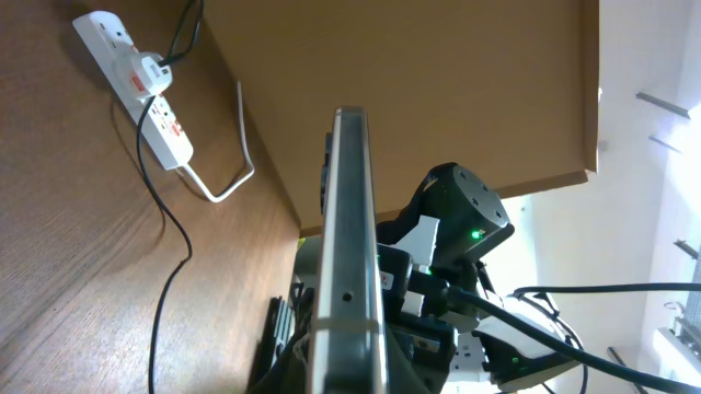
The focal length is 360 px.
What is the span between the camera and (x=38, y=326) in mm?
290

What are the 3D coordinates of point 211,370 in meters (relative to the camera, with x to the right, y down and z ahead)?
(-0.191, 0.237, 0.484)

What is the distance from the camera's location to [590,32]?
730 millimetres

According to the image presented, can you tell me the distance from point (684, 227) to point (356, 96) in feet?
10.418

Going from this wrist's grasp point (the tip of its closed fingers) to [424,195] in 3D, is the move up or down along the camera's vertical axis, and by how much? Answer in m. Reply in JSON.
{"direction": "up", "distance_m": 0.036}

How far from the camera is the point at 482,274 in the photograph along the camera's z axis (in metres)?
0.339

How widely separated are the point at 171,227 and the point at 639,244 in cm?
386.7

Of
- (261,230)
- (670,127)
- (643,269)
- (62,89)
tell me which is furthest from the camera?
(643,269)

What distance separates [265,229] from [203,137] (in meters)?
0.250

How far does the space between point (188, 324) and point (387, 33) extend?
0.678 metres

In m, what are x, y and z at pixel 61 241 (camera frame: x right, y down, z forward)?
(-0.270, 0.041, 0.329)

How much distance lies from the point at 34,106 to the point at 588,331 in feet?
14.780

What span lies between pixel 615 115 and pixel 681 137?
1.463 feet

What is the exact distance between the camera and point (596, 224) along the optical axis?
3092 millimetres

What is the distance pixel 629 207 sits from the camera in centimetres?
296.7

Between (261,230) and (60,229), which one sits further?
(261,230)

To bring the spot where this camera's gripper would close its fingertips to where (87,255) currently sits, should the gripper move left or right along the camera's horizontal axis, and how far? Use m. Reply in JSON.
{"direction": "left", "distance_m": 0.261}

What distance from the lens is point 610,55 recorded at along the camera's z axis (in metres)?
2.427

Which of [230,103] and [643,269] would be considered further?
[643,269]

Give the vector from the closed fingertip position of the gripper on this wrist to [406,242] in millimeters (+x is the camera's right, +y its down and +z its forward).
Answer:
(30, -10, 93)

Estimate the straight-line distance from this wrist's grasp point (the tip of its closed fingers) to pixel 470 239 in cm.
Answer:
19.0

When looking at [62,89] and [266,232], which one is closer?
[62,89]

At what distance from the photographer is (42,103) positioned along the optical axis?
1.142 ft

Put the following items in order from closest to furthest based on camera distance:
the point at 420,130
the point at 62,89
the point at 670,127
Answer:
the point at 62,89
the point at 420,130
the point at 670,127

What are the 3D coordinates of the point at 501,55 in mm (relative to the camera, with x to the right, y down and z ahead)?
(331, -315, 780)

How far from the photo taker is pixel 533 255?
3.292 m

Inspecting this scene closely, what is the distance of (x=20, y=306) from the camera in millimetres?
281
